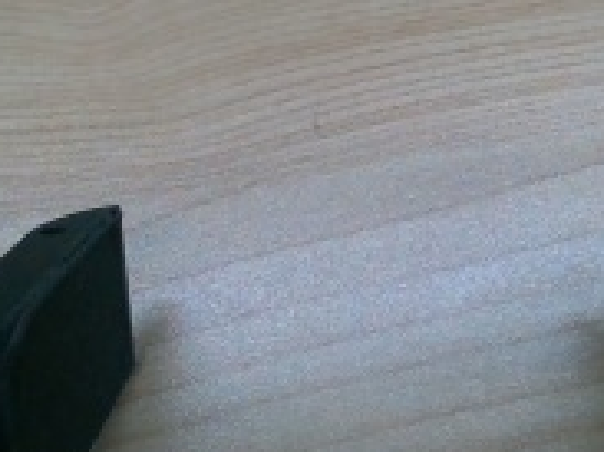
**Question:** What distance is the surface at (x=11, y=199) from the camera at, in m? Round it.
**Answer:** 0.12 m

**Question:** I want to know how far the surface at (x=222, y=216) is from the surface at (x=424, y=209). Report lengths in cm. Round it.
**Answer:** 3 cm

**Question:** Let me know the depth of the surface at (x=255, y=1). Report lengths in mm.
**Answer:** 139 mm

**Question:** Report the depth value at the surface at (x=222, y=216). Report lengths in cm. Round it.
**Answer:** 12 cm

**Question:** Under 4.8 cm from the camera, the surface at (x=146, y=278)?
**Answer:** Nope

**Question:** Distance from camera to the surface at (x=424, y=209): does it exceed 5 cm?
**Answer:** Yep

